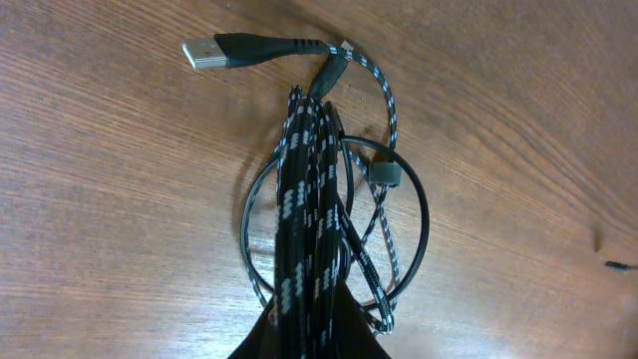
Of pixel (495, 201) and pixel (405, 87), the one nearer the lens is pixel (405, 87).
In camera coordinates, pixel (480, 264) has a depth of 0.315 metres.
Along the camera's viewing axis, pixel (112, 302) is 0.189 metres out.
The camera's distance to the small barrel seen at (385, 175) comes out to 0.209 metres.
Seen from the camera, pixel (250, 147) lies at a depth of 0.179 metres.
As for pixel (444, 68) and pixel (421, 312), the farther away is pixel (421, 312).
